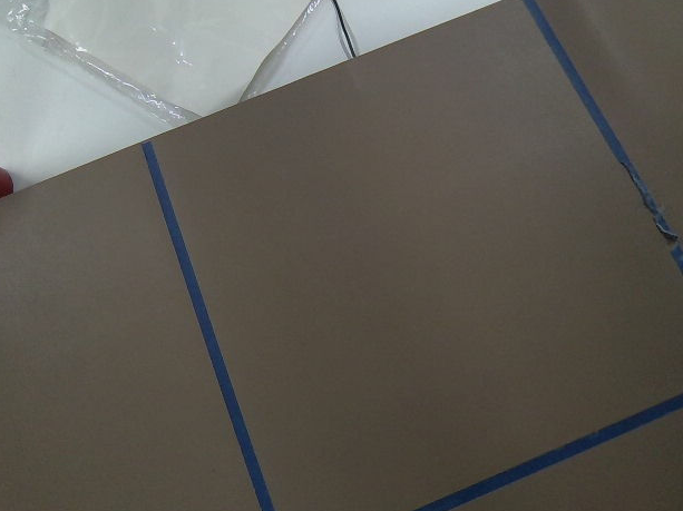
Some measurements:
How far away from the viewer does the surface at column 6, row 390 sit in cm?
~46.1 centimeters
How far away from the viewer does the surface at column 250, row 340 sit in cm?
~45.6 centimeters
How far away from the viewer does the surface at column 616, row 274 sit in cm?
~44.7 centimeters
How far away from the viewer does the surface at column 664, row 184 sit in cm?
~46.1 centimeters
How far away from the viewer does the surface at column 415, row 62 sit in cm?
~50.6 centimeters
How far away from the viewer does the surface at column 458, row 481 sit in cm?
~41.9 centimeters
